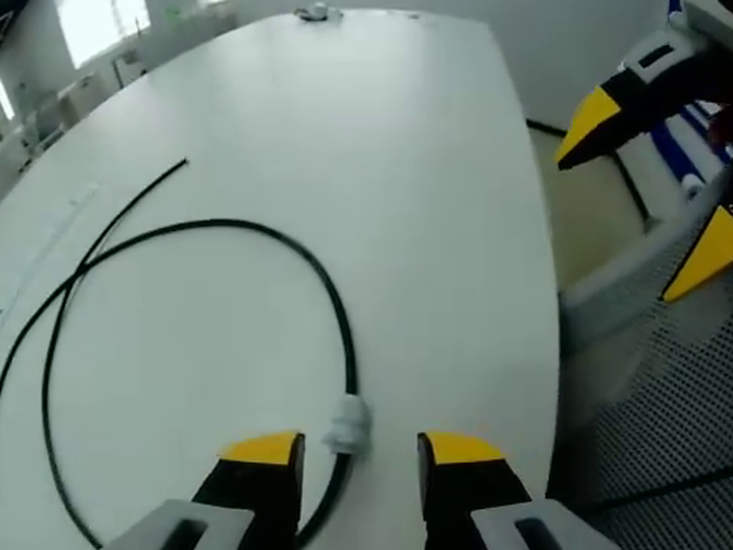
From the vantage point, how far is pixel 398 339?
0.195 m

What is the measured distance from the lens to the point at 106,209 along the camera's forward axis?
0.960ft

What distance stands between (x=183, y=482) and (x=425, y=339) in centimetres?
17.6

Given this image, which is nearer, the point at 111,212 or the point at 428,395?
the point at 428,395

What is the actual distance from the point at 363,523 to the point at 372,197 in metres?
0.245

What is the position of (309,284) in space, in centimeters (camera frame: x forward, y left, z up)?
(22.1, 4.0, -0.7)

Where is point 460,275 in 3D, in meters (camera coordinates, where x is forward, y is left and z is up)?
(0.224, -0.067, 0.000)

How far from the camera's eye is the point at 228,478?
2.56 inches

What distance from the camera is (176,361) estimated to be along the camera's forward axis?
18.4 centimetres

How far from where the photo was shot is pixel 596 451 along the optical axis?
138 millimetres

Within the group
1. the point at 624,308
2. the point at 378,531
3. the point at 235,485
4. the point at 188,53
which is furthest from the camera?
the point at 188,53

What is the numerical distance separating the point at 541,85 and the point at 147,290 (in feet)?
7.466

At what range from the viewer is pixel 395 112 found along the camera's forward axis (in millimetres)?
381

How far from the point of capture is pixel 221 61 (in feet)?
2.185

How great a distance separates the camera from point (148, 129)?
0.423 metres

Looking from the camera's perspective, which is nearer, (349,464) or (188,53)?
(349,464)

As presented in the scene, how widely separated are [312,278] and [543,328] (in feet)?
0.547

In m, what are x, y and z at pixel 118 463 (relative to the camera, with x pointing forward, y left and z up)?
(0.136, 0.164, -0.122)

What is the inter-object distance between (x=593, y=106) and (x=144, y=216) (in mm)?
383

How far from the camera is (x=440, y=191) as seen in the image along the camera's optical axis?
280mm

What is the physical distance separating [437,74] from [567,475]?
602 millimetres

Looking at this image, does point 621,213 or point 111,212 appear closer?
point 111,212

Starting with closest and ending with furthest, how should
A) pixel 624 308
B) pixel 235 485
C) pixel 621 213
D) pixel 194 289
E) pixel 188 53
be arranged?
pixel 235 485 → pixel 624 308 → pixel 194 289 → pixel 188 53 → pixel 621 213
